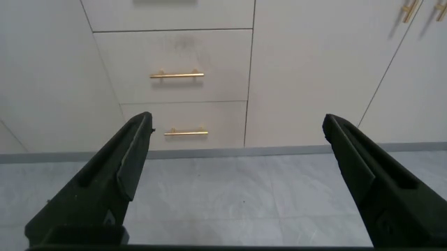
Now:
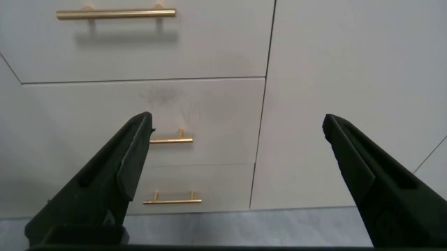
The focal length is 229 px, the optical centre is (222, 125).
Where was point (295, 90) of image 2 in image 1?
[272, 39]
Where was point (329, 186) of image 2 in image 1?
[304, 128]
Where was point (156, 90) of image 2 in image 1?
[181, 36]
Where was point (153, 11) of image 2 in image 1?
out of view
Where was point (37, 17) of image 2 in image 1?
out of view
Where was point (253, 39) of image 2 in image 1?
[244, 0]
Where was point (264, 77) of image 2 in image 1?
[251, 28]
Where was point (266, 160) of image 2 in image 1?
[255, 99]
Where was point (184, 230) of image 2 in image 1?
[192, 166]
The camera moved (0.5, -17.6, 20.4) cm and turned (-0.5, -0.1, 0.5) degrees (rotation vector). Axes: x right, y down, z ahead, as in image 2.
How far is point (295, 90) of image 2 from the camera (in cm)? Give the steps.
In image 1: (272, 39)
Lens distortion: small
With the camera's turn undone = (272, 39) rotated by (0.5, 0.1, -0.5) degrees = (272, 36)
Shift in y = 36 - 90 = -54 px
Pixels from centre = 36 - 125 = -89 px
Depth = (focal length * move down - pixels from centre * move ahead) / shift = (229 * (-17.6) - (-89) * 20.4) / (-54) = (-4030.4 - (-1815.6)) / (-54) = -2214.8 / (-54) = 41.0 cm
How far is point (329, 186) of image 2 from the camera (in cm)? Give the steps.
In image 1: (304, 128)
Lens distortion: small
With the camera's turn undone = (304, 128) rotated by (0.5, 0.1, -0.5) degrees = (304, 125)
Shift in y = 125 - 186 = -61 px
Pixels from centre = 125 - 125 = 0 px
Depth = (focal length * move down - pixels from centre * move ahead) / shift = (229 * (-17.6) - 0 * 20.4) / (-61) = (-4030.4 - 0) / (-61) = -4030.4 / (-61) = 66.1 cm
